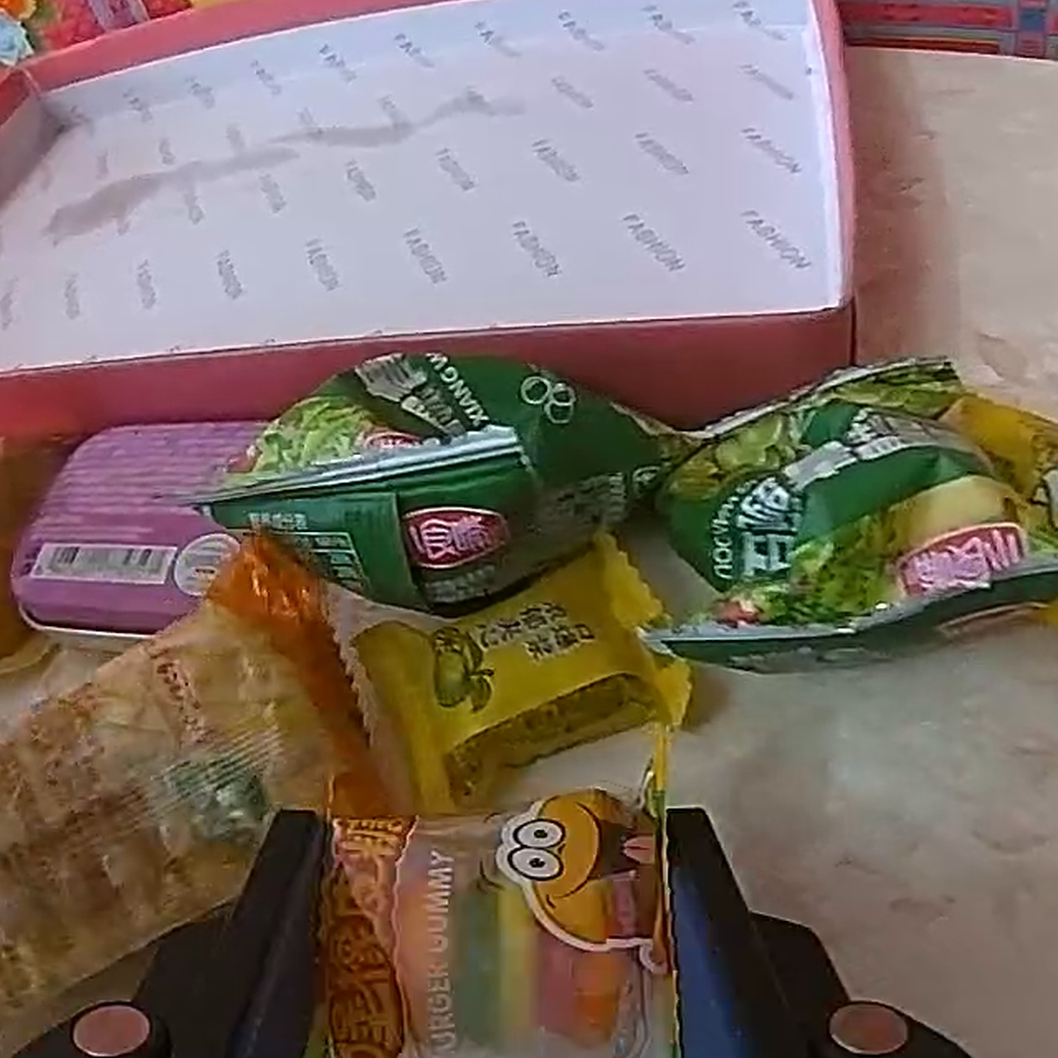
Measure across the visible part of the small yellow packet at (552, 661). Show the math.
Physical size ≈ 4.2 cm
Endpoints: (394, 728), (666, 615)
Size in the image = √((666 − 394)² + (728 − 615)²) = 295 px
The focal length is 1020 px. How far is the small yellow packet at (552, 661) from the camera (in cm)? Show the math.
Distance = focal length × physical size ÷ size in the image = 1020 × 4.2 ÷ 295 = 14.5 cm
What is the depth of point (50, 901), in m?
0.132
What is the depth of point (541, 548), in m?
0.145
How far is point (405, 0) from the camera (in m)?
0.281
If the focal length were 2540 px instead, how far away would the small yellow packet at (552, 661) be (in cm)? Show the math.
Distance = focal length × physical size ÷ size in the image = 2540 × 4.2 ÷ 295 = 36.2 cm
